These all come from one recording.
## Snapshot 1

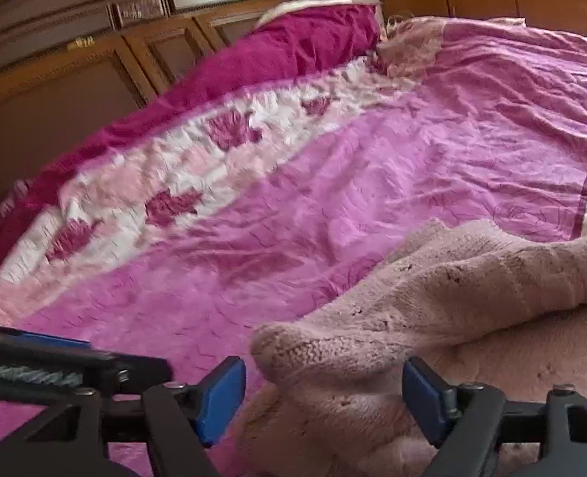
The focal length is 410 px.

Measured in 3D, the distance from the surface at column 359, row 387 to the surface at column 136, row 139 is 0.652 metres.
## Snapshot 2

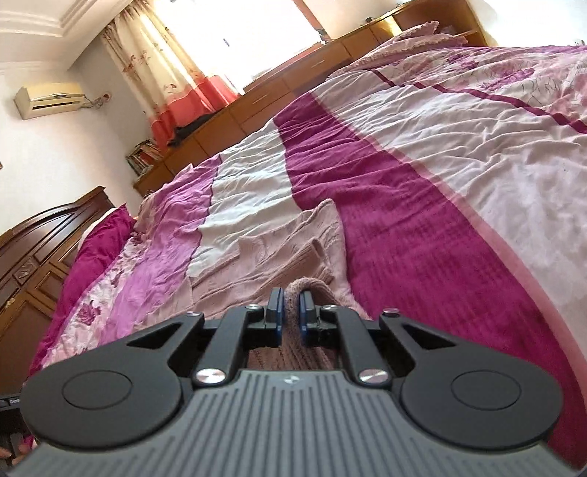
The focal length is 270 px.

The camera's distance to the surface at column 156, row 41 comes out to 1.955 metres.
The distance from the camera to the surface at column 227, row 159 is 1.063 metres.
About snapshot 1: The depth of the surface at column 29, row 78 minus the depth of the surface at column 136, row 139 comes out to 0.146 metres.
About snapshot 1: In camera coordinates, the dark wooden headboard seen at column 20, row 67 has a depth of 0.824 metres.
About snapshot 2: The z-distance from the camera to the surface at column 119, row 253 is 1.185 metres.
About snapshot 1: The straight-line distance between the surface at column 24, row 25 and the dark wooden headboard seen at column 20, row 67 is 0.146 metres.
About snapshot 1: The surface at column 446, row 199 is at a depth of 0.404 metres.
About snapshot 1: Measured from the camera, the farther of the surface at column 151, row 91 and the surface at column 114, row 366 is the surface at column 151, row 91.
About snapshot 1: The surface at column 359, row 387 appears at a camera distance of 0.158 metres.
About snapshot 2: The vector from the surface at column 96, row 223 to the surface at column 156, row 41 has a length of 1.999 metres.
